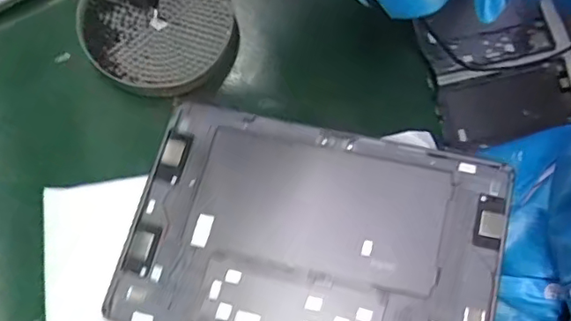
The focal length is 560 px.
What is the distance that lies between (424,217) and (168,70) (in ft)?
0.731

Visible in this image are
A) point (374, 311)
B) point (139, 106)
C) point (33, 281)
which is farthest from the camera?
point (139, 106)

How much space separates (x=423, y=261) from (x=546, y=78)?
695mm

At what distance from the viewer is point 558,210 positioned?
409 mm

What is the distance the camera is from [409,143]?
39.9 cm

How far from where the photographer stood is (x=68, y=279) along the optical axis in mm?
389

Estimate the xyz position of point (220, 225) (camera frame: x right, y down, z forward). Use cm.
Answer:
(-4.5, 4.7, 39.8)

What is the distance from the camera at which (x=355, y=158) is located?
1.309 feet

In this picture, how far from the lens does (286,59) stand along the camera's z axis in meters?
0.467

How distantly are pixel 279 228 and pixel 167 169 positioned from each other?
0.095 metres

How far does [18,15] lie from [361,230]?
1.020ft

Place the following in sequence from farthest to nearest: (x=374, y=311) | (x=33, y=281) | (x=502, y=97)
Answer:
(x=502, y=97), (x=33, y=281), (x=374, y=311)

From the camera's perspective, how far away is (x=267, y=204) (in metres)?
0.397

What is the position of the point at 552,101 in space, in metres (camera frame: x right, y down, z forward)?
(0.460, -0.101, 0.930)

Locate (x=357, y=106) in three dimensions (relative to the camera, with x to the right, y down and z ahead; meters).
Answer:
(0.063, -0.046, 0.479)

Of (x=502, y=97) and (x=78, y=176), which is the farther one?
(x=502, y=97)

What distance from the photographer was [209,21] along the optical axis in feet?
1.471

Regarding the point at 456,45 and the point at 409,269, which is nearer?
the point at 409,269

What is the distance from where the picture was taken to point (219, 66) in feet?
1.450

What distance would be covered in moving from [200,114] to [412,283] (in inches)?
7.83

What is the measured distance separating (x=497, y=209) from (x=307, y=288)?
142 mm

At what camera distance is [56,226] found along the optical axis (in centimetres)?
40.8

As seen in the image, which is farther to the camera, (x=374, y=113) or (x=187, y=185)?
(x=374, y=113)
